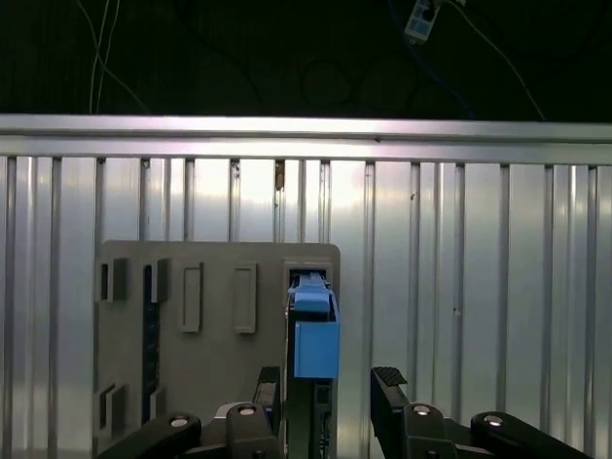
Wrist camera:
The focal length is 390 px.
Seen from the camera, the fixture at (217, 366) lies at a depth of 13 in.
The surface at (248, 399) appears at a camera distance of 13 in.
The depth of the disk at (313, 335) is 7 in.
Relative to the camera, the surface at (139, 148) sits at a depth of 13 in.
The Euclidean distance from the disk at (313, 335) to the surface at (449, 302) measures 8 in.
Between the surface at (568, 133) and the surface at (521, 52), the more distant from the lens is the surface at (521, 52).
Checking the surface at (379, 335) against the surface at (70, 75), the one with less depth is the surface at (379, 335).
